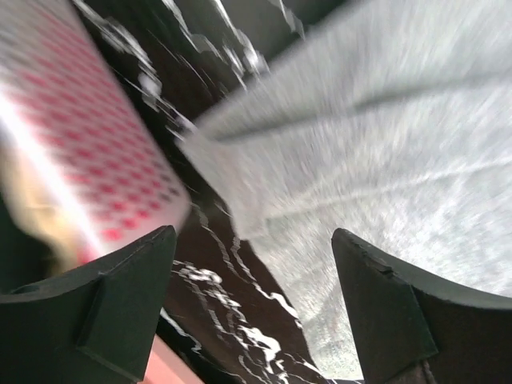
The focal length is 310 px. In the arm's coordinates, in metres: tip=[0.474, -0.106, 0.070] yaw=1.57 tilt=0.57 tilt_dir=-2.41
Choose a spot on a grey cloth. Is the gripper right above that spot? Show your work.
Grey cloth: pixel (372, 134)
Where the gripper would land: (292, 186)
Offset right in the picture ≈ 0.043 m
Offset up in the picture ≈ 0.039 m
Picture right, in the arm's axes = (cos(yaw), sin(yaw)) = (cos(1.57), sin(1.57)) = (0.001, 1.000)
Picture up, in the arm's axes = (-sin(yaw), cos(yaw)) = (-1.000, 0.001)
Move = offset right × picture right + offset up × picture up = 0.043 × (0.001, 1.000) + 0.039 × (-1.000, 0.001) = (-0.039, 0.043) m
Target = tip + move = (0.474, -0.106) + (-0.039, 0.043) = (0.435, -0.063) m
Distance to move = √((-0.039)² + 0.043²) = 0.058 m
Lined up (within 0.02 m)? 0.058 ≥ 0.02, so no
